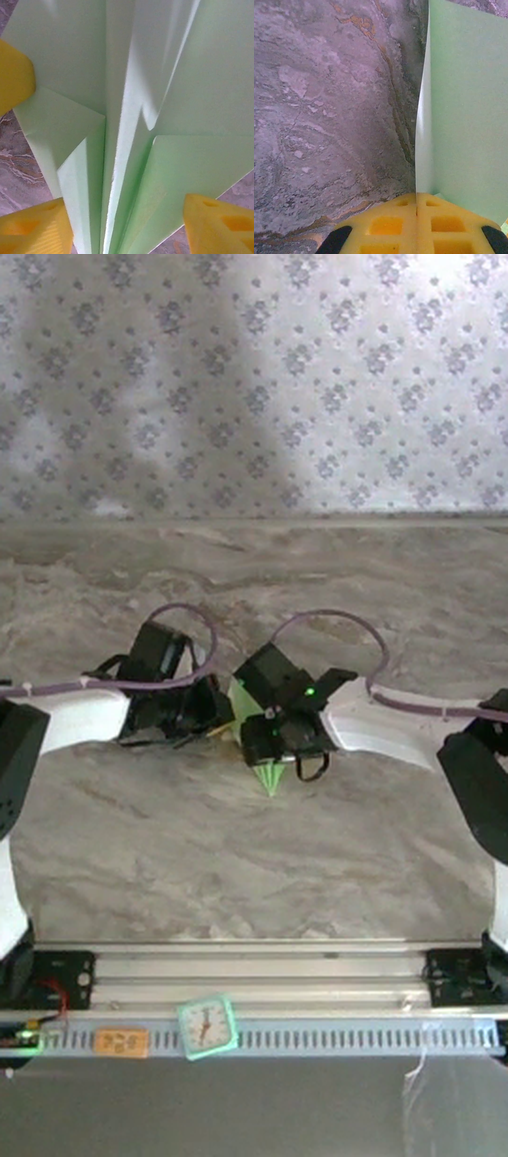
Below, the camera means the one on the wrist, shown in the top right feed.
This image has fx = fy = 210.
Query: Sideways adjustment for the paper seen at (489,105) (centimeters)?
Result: My estimate is 3.3 cm to the right.
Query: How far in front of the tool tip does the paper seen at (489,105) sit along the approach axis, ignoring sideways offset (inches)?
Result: Close to 0.8 in.
